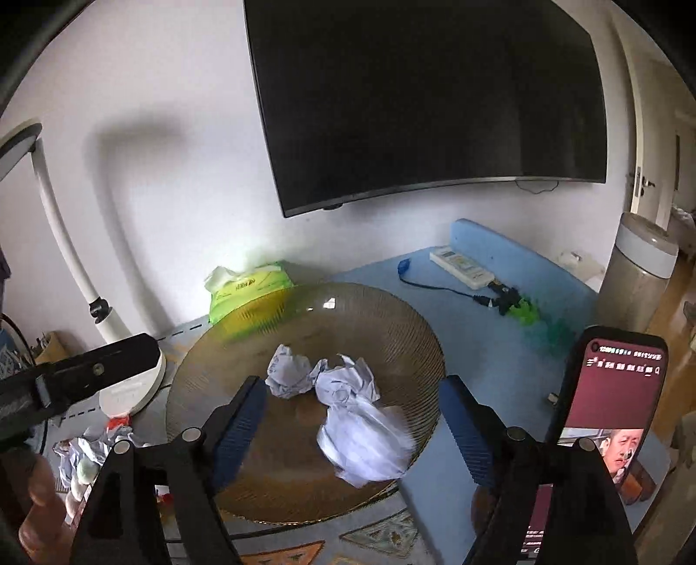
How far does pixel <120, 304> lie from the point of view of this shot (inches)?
13.7 inches
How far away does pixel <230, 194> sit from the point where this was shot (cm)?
34.0 centimetres
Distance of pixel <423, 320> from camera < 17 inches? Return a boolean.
True
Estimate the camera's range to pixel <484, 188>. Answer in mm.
474 millimetres
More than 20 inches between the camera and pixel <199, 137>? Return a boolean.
False
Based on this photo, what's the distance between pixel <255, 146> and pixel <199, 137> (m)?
0.085 metres
